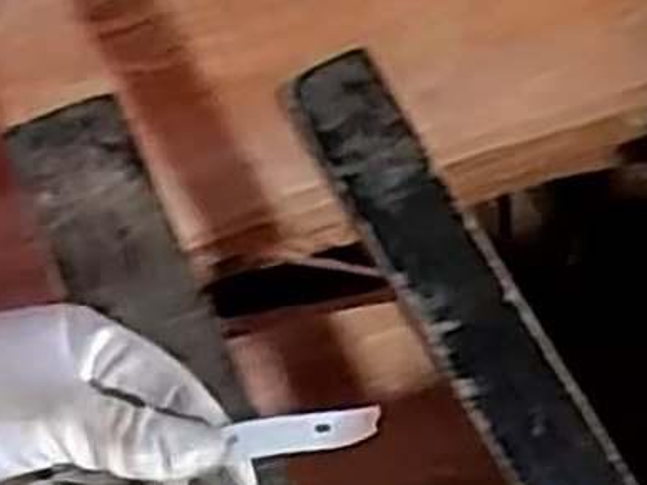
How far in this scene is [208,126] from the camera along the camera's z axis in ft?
3.46

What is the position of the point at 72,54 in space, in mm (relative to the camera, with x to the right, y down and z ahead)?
(-213, -159, 1059)

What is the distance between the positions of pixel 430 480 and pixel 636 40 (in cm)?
41.6

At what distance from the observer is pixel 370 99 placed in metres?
0.66

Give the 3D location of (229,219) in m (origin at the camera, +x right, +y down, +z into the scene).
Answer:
(-0.079, -0.018, 1.041)

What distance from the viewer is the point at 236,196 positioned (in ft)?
3.42

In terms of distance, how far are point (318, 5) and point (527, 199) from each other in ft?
1.77

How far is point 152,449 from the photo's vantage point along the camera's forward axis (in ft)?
1.34

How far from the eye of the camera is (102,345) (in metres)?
0.43

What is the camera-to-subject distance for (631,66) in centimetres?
112.6

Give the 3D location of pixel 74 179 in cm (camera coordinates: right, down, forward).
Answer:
(-13.0, -3.3, 64.5)

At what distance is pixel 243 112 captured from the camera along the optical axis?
1.06m

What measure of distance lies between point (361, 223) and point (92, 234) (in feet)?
0.45

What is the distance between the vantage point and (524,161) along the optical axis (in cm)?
115.1

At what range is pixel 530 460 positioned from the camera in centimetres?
61.1
